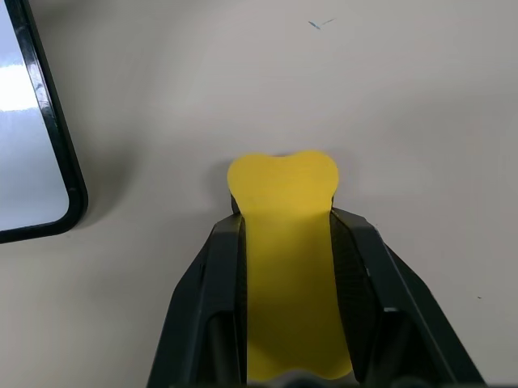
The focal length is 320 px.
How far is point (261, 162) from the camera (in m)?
0.10
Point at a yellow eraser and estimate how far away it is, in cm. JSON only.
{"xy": [284, 243], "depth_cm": 9.1}
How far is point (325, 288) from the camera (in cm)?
8.7
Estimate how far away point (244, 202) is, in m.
0.09
